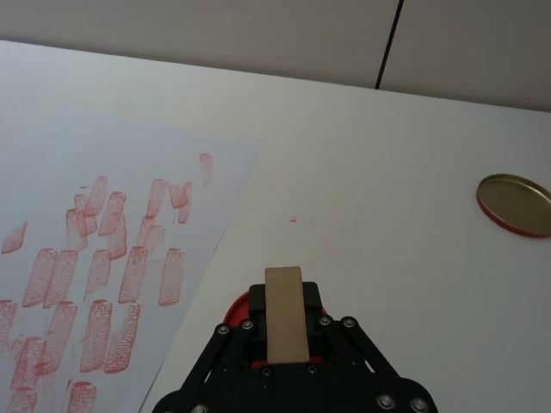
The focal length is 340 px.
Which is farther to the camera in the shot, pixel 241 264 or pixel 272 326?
pixel 241 264

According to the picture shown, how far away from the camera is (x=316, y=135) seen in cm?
31.8

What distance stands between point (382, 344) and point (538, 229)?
162 mm

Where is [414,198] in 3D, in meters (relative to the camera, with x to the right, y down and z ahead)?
(0.115, -0.007, 0.276)

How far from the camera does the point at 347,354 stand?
133 millimetres

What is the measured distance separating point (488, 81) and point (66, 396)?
0.44m

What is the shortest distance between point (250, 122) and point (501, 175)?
0.23m

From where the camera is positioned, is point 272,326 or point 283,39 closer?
point 272,326

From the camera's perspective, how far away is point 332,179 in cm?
28.5

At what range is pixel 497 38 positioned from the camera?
1.060 feet

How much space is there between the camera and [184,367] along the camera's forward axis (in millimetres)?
189

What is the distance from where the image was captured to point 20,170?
27.4 cm

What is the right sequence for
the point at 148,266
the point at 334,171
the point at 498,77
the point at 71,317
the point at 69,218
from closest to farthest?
the point at 71,317 < the point at 148,266 < the point at 69,218 < the point at 334,171 < the point at 498,77

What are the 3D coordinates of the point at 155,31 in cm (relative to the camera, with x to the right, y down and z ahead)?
(-13.6, -20.3, 38.8)

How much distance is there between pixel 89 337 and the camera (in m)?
0.20

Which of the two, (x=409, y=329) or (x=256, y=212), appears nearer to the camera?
(x=409, y=329)

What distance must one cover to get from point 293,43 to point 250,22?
0.05 meters

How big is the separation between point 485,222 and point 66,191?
33.0 centimetres

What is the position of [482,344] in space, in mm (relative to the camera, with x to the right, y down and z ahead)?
(127, 84, 204)

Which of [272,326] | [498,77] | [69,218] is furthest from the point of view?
[498,77]

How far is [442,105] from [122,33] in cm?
37.2

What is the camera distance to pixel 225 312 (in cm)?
21.1

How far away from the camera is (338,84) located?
37.2 centimetres
